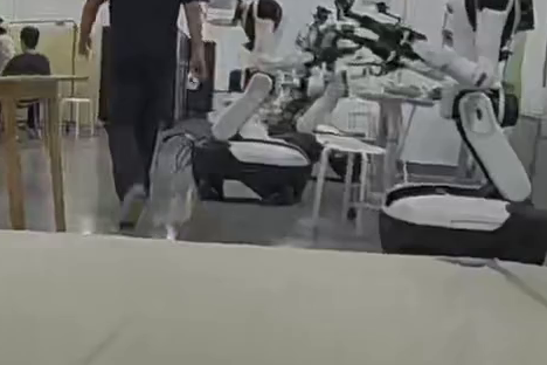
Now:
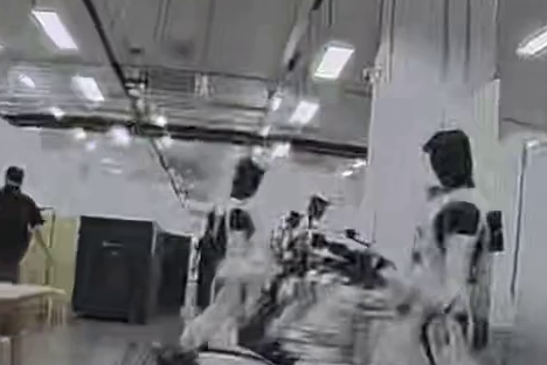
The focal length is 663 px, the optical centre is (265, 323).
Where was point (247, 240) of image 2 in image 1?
[275, 31]
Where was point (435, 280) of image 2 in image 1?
[465, 55]
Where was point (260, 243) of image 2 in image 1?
[287, 37]
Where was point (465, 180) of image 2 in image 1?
out of view
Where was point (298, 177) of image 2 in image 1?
out of view
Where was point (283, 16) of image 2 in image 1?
out of view
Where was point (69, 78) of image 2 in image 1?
out of view
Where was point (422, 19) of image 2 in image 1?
out of view
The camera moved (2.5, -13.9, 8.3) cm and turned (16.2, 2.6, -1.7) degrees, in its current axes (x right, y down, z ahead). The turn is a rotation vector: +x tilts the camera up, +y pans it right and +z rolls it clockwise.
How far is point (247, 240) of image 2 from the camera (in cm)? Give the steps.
Same point in image 1: (275, 31)
Lens distortion: too large to triangulate
Depth ≈ 383.3 cm
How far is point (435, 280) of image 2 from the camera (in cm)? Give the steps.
Same point in image 1: (465, 55)
Lens distortion: too large to triangulate
Depth ≈ 244.9 cm
